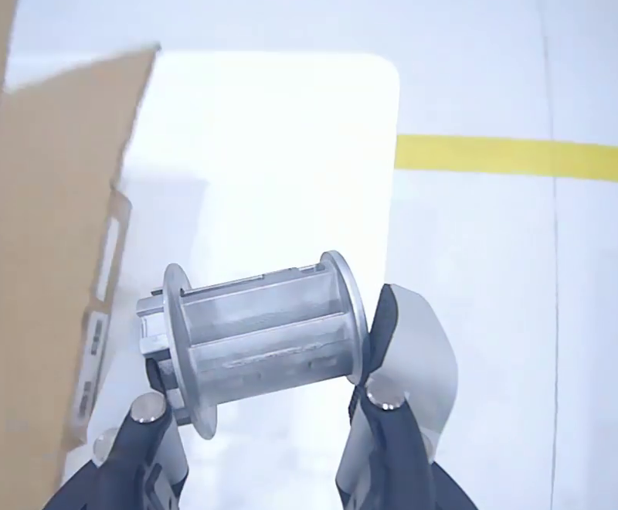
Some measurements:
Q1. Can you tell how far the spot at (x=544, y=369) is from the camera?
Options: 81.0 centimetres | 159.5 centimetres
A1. 81.0 centimetres

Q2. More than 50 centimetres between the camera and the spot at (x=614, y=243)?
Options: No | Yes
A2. Yes

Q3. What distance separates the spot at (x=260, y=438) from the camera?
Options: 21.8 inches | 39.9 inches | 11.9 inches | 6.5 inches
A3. 11.9 inches

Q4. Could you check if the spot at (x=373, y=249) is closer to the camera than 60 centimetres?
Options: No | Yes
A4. Yes

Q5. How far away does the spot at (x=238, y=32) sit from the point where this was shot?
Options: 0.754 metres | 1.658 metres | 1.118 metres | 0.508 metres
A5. 1.118 metres

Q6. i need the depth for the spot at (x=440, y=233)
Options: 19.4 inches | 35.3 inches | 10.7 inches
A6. 35.3 inches

